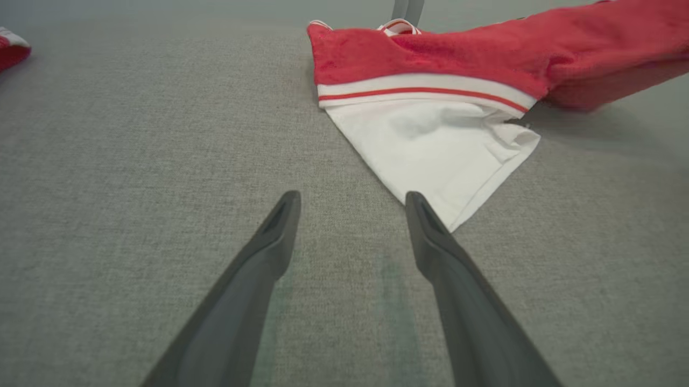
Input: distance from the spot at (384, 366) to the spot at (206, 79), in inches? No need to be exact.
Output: approximately 8 in
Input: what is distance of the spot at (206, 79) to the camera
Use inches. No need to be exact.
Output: approximately 8 in
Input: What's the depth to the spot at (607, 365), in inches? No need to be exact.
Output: approximately 4 in
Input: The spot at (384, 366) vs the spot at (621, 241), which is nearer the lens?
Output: the spot at (384, 366)
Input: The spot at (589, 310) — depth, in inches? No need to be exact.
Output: approximately 5 in
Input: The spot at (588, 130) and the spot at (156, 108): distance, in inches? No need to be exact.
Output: approximately 13 in
